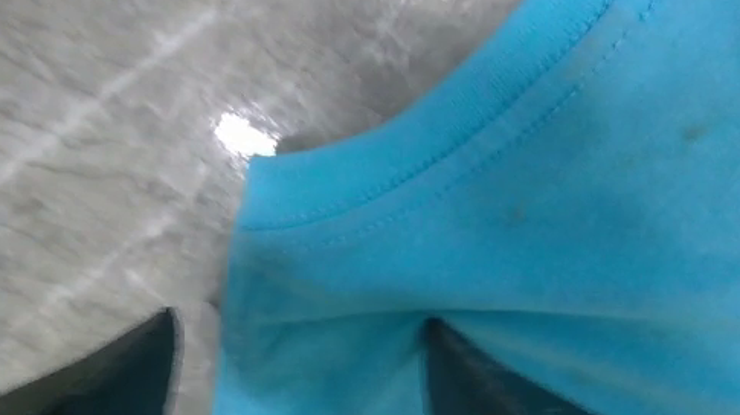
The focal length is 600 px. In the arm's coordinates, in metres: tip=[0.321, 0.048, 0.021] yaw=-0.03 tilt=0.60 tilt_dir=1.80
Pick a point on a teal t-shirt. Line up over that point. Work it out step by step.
Teal t-shirt: pixel (591, 202)
Spot straight below the gripper: (305, 318)
Gap right in the image ≈ 0.066 m
Gap up in the image ≈ 0.034 m
Image right, in the arm's axes = (cos(yaw), sin(yaw)) = (cos(-0.03), sin(-0.03)) = (1.000, -0.030)
Image up, in the arm's axes = (-sin(yaw), cos(yaw)) = (0.030, 1.000)
Move = gap right * image right + gap up * image up = 0.066 * (1.000, -0.030) + 0.034 * (0.030, 1.000) = (0.067, 0.032) m
Target = tip + move = (0.321, 0.048) + (0.067, 0.032) = (0.388, 0.080) m
Distance to move = sqrt(0.067^2 + 0.032^2) = 0.074 m
Lined up before the move (within 0.02 m)? 0.074 >= 0.02, so no
